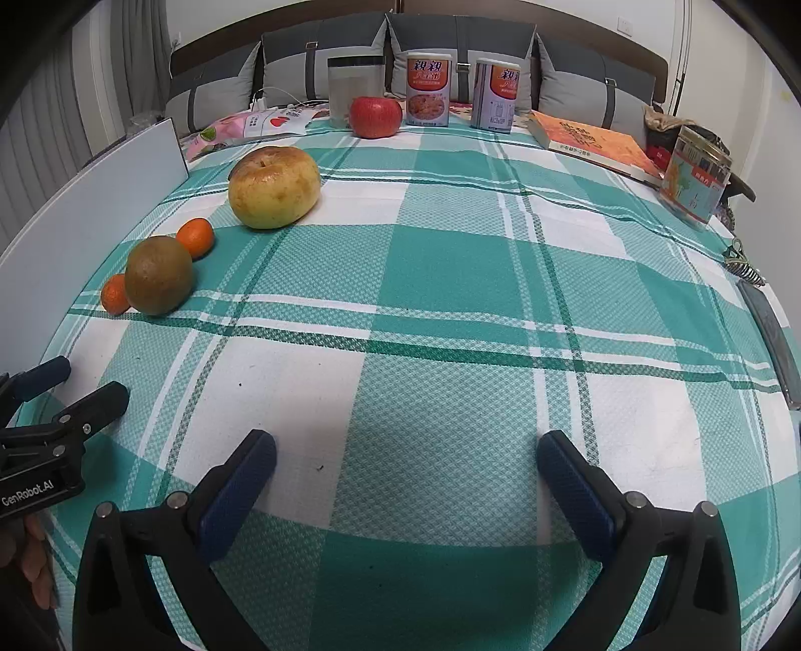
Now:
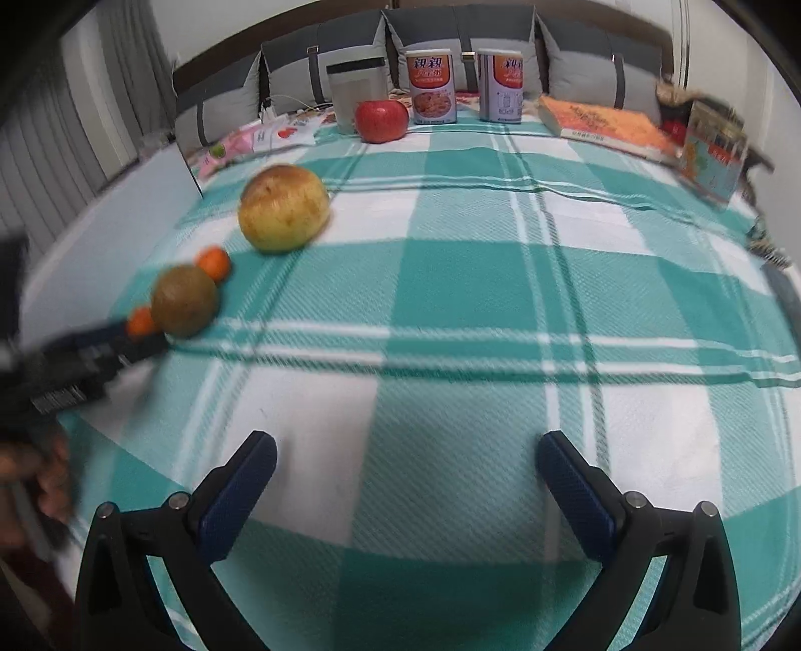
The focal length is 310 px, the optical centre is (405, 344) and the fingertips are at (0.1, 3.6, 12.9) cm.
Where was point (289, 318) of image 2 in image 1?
[273, 292]
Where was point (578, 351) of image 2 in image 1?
[564, 340]
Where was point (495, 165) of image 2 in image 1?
[484, 168]
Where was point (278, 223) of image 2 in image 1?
[270, 199]
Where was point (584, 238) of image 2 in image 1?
[569, 239]
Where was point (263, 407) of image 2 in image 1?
[239, 379]
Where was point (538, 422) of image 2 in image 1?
[528, 405]
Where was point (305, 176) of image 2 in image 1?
[300, 156]
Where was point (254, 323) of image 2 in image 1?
[235, 296]
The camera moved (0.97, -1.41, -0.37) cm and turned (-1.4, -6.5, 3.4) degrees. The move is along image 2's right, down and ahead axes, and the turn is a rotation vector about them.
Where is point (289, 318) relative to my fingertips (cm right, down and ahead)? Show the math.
Match in image 1: (273, 292)
Lens distortion: too large to triangulate
Estimated depth ≈ 16.8 cm
Right of the camera ≈ -6.6 cm
Down from the camera ≈ -1.5 cm
From the fingertips = (right, down, depth) − fingertips = (-6.6, -1.5, 16.8) − (0.1, 3.6, 12.9) = (-6.7, -5.1, 3.9) cm
Between the fingers? no
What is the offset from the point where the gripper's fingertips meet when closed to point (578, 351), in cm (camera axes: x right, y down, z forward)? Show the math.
Match in image 1: (564, 340)
Lens distortion: too large to triangulate
Estimated depth ≈ 13.4 cm
Right of the camera ≈ 8.5 cm
Down from the camera ≈ 0.3 cm
From the fingertips = (right, down, depth) − fingertips = (8.5, 0.3, 13.4) − (0.1, 3.6, 12.9) = (8.4, -3.3, 0.5) cm
Between the fingers? no
